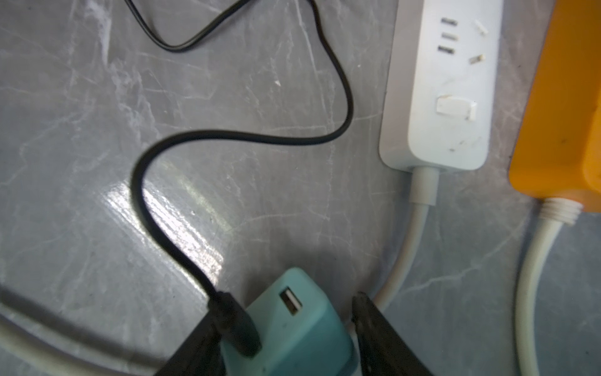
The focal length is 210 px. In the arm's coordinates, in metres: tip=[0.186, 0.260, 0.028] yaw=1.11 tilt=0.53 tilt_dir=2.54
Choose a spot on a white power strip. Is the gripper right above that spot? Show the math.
White power strip: at (437, 116)
Where the gripper would land: (295, 304)
Error right in the image ≈ 0.062 m
Error up in the image ≈ 0.080 m
Image right, in the arm's axes = (cos(yaw), sin(yaw)) = (cos(1.11), sin(1.11)) = (0.445, 0.896)
Image up, in the arm's axes = (-sin(yaw), cos(yaw)) = (-0.896, 0.445)
Move = error right * image right + error up * image up = 0.062 * (0.445, 0.896) + 0.080 * (-0.896, 0.445) = (-0.044, 0.091) m
New position = tip + move = (0.186, 0.260) + (-0.044, 0.091) = (0.142, 0.351) m
Distance to move = sqrt((-0.044)^2 + 0.091^2) = 0.101 m
Lined up (within 0.02 m)? 0.101 >= 0.02, so no
